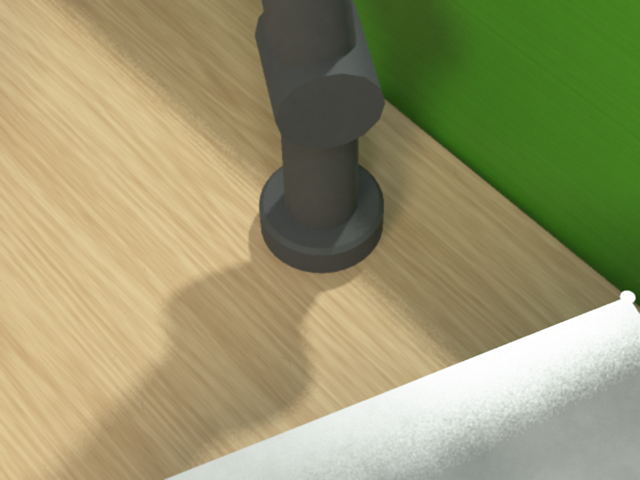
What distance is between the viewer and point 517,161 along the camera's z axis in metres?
1.110

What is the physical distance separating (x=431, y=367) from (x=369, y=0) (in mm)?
333

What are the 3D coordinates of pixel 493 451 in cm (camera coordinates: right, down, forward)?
(10.4, 12.7, 78.2)

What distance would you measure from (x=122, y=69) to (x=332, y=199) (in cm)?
30.1

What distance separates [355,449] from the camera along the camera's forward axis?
0.784 m

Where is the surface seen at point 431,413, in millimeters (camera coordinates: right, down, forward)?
(68, 106, 797)

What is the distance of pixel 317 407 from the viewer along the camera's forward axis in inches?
40.42

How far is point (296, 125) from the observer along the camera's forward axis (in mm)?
945

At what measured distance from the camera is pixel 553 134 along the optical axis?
1045 mm

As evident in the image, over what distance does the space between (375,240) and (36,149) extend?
12.81 inches

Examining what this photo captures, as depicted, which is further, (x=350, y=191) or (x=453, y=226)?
(x=453, y=226)

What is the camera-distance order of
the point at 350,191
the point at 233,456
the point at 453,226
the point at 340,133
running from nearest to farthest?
the point at 233,456
the point at 340,133
the point at 350,191
the point at 453,226

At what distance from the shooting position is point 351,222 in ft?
3.564

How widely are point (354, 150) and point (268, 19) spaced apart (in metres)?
0.159

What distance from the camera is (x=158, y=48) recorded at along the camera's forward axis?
4.104ft

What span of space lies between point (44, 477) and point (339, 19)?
41.4 centimetres

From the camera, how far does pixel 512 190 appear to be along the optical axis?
1143 millimetres

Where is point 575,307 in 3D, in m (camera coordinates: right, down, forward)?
(0.211, 0.056, 1.076)

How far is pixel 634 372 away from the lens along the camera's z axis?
2.663 ft

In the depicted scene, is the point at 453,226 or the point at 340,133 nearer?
the point at 340,133

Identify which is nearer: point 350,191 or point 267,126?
point 350,191

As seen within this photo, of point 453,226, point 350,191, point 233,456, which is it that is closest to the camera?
point 233,456

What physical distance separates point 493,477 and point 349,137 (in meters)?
0.304
